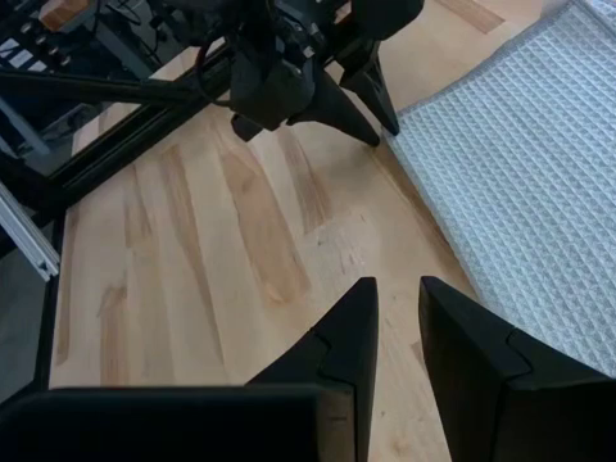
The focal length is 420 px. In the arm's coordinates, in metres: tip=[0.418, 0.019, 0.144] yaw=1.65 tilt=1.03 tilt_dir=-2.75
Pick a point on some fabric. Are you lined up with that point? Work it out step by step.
Fabric: at (598, 193)
Going straight down, the gripper lands at: (516, 409)
Gap right in the picture ≈ 0.073 m
Gap up in the picture ≈ 0.120 m
Picture right, in the arm's axes = (cos(yaw), sin(yaw)) = (cos(1.65), sin(1.65)) = (-0.079, 0.997)
Picture up, in the arm's axes = (-sin(yaw), cos(yaw)) = (-0.997, -0.079)
Move = gap right * picture right + gap up * picture up = 0.073 * (-0.079, 0.997) + 0.120 * (-0.997, -0.079) = (-0.125, 0.063) m
Target = tip + move = (0.418, 0.019) + (-0.125, 0.063) = (0.293, 0.082) m
Length of the move = sqrt((-0.125)^2 + 0.063^2) = 0.140 m
Lined up (within 0.02 m)? 0.140 >= 0.02, so no
